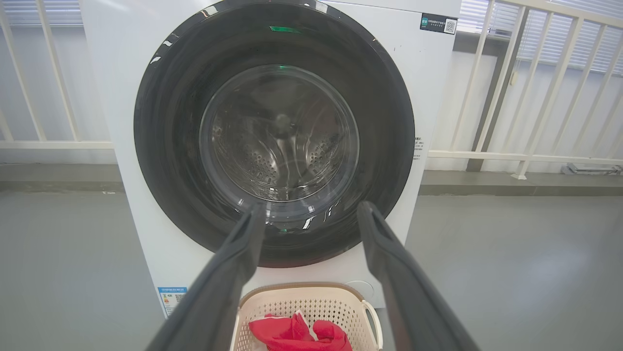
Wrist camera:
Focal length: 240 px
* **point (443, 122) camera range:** 152.1 cm
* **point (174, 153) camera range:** 41.4 cm
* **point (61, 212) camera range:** 109.5 cm
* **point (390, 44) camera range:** 39.7 cm
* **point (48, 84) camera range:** 113.8 cm
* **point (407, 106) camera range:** 39.9 cm
